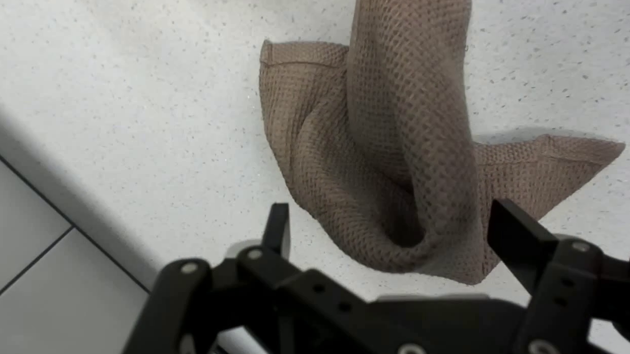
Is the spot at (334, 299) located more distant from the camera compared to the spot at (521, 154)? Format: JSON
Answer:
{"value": false}
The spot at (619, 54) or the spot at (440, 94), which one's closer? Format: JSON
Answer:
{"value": "spot at (440, 94)"}
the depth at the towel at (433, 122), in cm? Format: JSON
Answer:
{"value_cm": 17.9}
